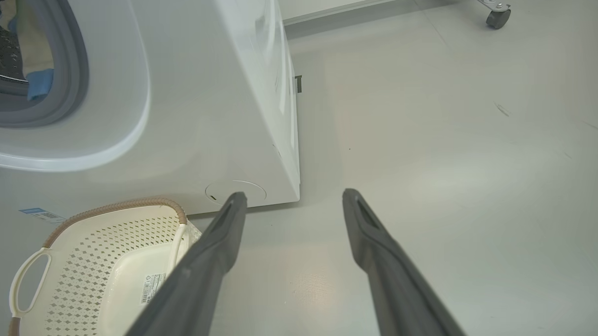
Say which is more distant from the camera: the washing machine at 202,113 or the blue sticker at 42,213. -> The blue sticker
Okay, the point at 250,83 versus the point at 289,177: which one's closer to the camera? -> The point at 250,83
Which is further off, the point at 145,131 or the grey rubber seal at 76,63? -> The point at 145,131
For the log: distance between the grey rubber seal at 76,63 and the washing machine at 202,113? -> ~0.131 metres
How long would a straight line from the point at 369,160 to the blue sticker at 42,213 be? -> ~0.702 metres
